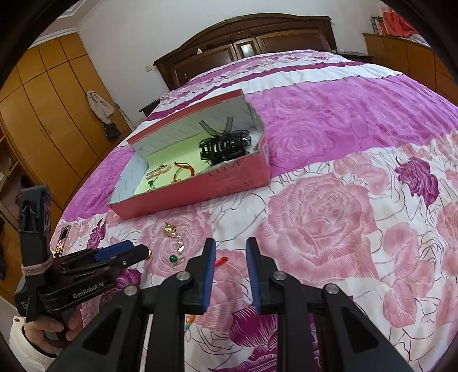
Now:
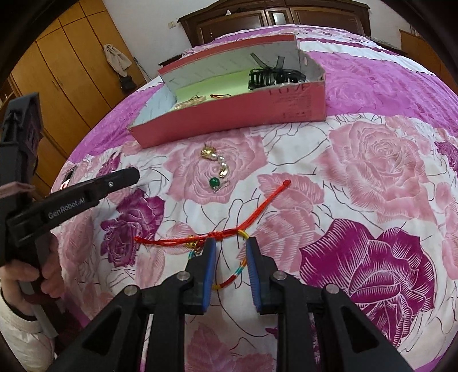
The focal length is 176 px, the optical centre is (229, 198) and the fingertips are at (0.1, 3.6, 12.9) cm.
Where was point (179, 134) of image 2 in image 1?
[148, 210]
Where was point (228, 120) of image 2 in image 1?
[184, 198]
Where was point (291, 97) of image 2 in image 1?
[229, 173]
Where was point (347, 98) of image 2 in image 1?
[295, 149]
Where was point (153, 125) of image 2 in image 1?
[127, 203]
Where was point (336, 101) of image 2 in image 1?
[283, 156]
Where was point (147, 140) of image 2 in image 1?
[124, 214]
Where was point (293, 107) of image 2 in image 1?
[234, 181]
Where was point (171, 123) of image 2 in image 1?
[140, 202]
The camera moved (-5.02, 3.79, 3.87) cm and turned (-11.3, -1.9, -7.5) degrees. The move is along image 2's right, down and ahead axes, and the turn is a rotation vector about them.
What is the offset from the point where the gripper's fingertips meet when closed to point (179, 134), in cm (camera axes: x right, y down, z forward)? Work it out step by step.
In image 1: (148, 210)
Lens distortion: too large to triangulate
Depth by eye ≈ 21.8 cm
Right of the camera ≈ -6.8 cm
Down from the camera ≈ -8.6 cm
From the fingertips = (right, down, depth) − fingertips = (-6.8, -8.6, 21.8) − (0.1, 3.6, 12.9) = (-6.9, -12.2, 8.9) cm
Between the fingers? no
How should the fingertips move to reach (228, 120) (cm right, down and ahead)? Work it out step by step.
In image 1: (184, 198)
Lens distortion: too large to triangulate
Depth by eye ≈ 19.0 cm
Right of the camera ≈ -0.2 cm
Down from the camera ≈ -9.0 cm
From the fingertips = (right, down, depth) − fingertips = (-0.2, -9.0, 19.0) − (0.1, 3.6, 12.9) = (-0.3, -12.6, 6.1) cm
Between the fingers? no
